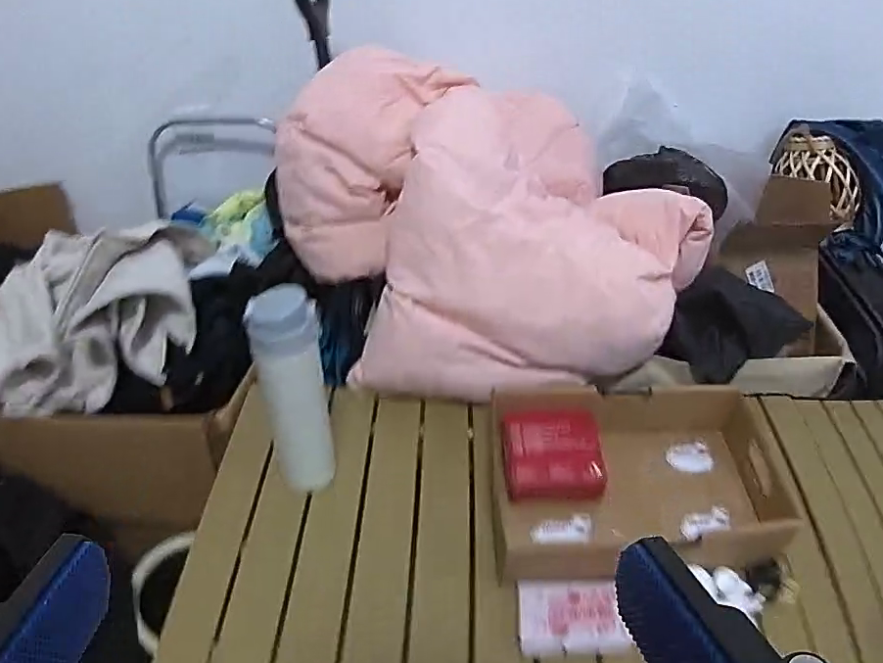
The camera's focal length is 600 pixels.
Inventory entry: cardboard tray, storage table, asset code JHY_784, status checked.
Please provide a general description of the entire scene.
A pale bottle and an open cardboard tray containing a red box stand on a slatted table. Behind the table are a large, puffy pink bundle, a pile of clothing and several cardboard boxes against a pale wall. Two dark blue gripper fingers are visible at the bottom of the view.
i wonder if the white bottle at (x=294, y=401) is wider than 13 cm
No.
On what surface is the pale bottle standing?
It is standing on a yellowish-brown slatted table.
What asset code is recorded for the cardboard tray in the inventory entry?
Asset code JHY_784
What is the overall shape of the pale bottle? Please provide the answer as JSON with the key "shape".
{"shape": "cylindrical"}
